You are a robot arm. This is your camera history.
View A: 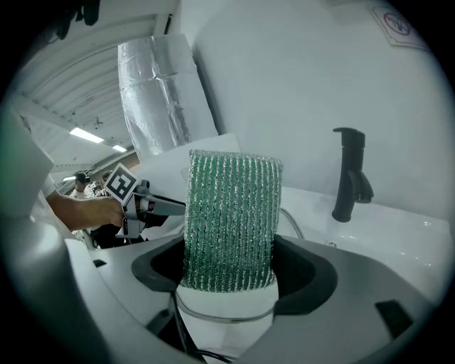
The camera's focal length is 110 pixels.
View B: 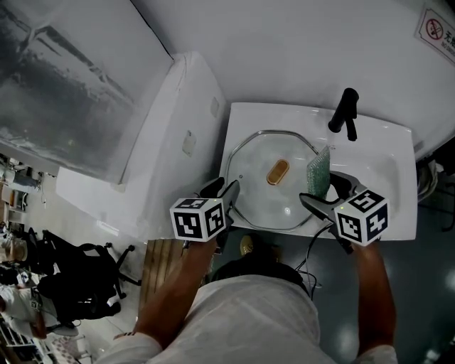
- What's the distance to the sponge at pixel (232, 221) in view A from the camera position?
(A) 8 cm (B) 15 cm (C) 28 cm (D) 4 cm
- (A)
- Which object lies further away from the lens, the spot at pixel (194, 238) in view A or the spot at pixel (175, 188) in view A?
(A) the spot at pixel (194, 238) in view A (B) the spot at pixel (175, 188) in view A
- (B)
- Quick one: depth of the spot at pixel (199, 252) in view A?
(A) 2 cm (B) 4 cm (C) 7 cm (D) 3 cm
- (C)
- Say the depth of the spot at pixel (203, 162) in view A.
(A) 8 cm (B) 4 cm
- (A)
